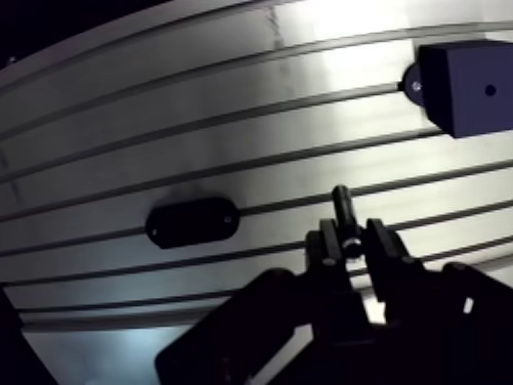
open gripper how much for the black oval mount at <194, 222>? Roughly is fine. 4 centimeters
